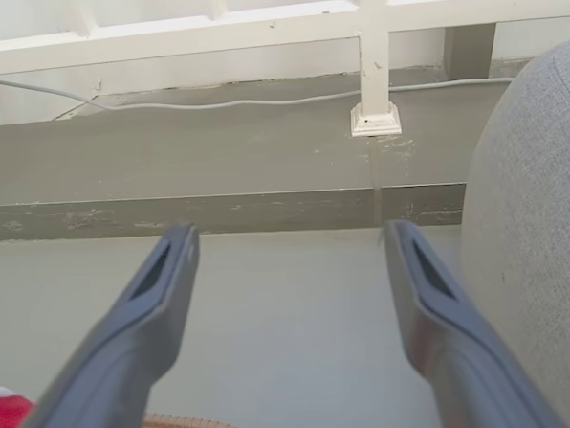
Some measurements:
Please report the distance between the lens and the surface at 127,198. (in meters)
0.657m.

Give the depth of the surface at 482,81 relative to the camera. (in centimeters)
75.2cm.

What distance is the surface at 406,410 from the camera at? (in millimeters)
469mm.

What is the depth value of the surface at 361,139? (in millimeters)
683mm.

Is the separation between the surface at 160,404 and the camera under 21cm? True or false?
False.

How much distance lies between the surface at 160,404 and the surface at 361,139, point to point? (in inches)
17.2in.

